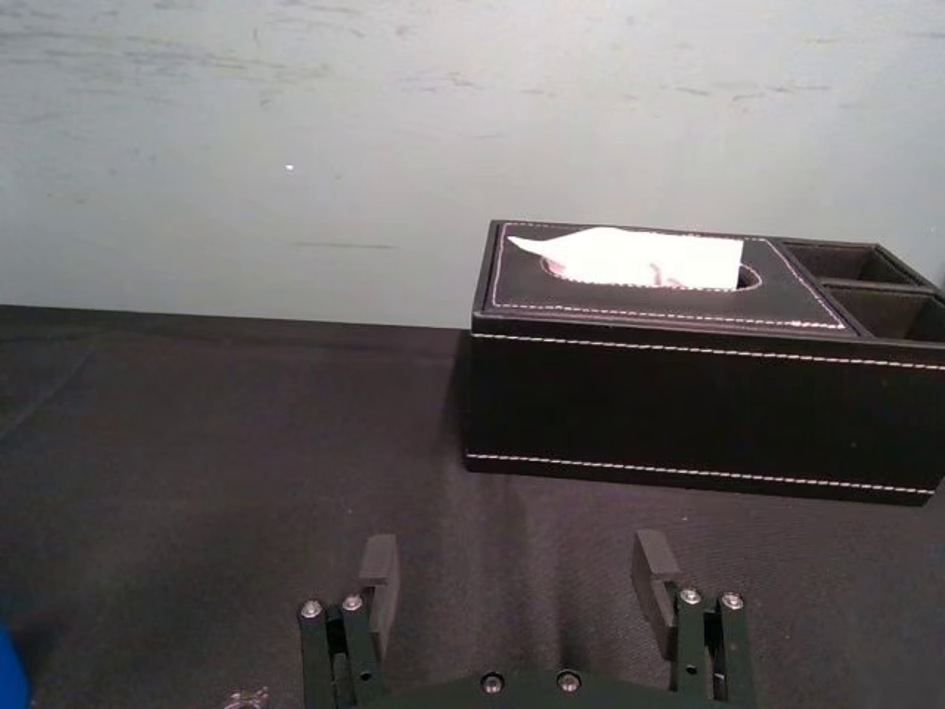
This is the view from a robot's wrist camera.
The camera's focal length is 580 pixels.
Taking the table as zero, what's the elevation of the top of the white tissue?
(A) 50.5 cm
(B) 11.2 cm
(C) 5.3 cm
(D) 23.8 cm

B

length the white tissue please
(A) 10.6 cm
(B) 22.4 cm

A

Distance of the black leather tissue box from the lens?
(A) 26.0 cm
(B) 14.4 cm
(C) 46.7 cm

A

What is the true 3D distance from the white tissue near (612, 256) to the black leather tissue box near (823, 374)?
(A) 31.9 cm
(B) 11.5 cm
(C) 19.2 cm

B

